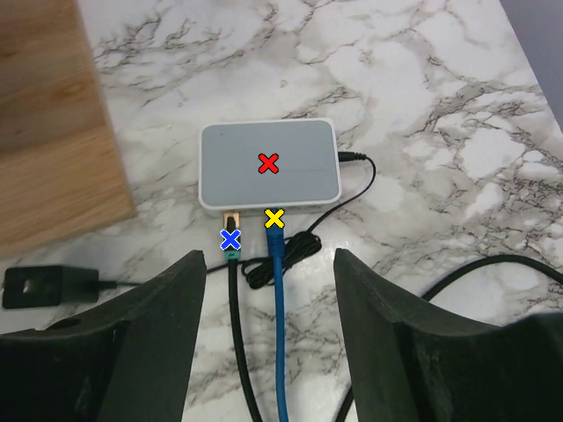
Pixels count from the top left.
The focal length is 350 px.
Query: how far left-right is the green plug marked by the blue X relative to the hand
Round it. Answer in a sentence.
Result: I'd say 0.03 m to the left.
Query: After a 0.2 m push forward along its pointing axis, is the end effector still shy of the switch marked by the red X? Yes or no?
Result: No
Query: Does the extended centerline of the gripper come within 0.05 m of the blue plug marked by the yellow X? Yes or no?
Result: No
